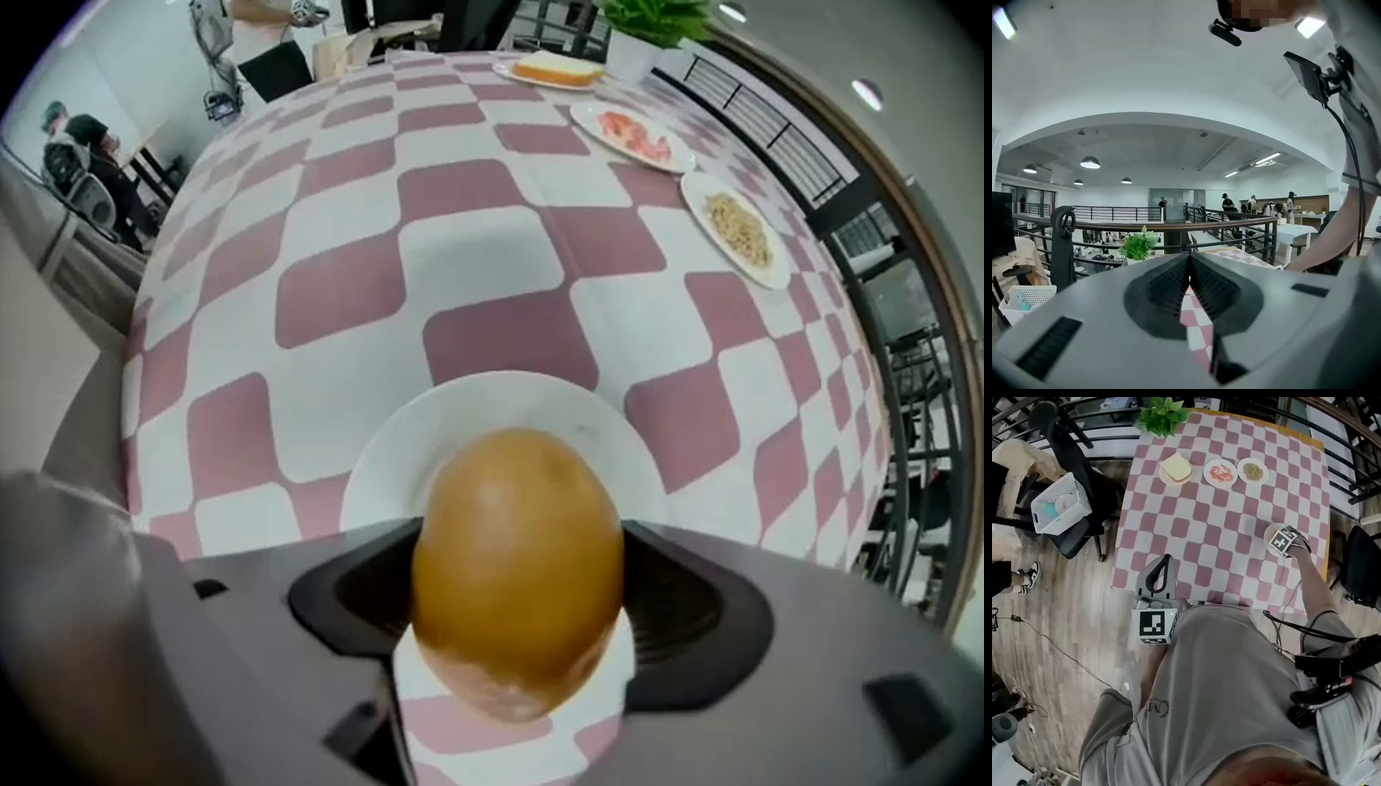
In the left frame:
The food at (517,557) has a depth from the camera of 5.3 cm.
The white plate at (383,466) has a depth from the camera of 10.8 cm.
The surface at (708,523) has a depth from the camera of 10.8 cm.
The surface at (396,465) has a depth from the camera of 10.9 cm.
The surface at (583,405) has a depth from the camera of 11.6 cm.
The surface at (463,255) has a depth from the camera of 14.4 cm.
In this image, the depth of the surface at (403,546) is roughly 6.8 cm.
